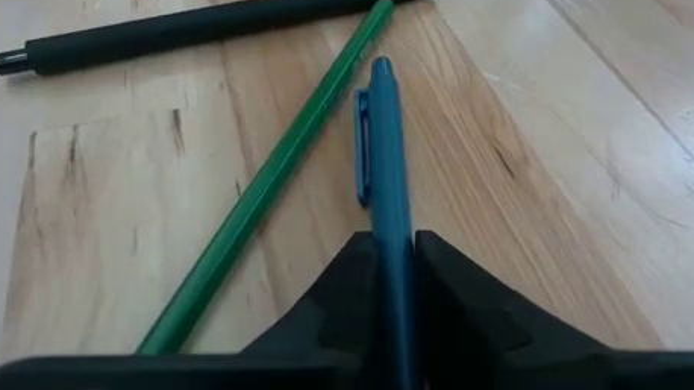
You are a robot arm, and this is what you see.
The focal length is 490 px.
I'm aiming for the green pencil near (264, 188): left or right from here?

left

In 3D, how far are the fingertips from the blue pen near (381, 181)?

approx. 1.7 cm

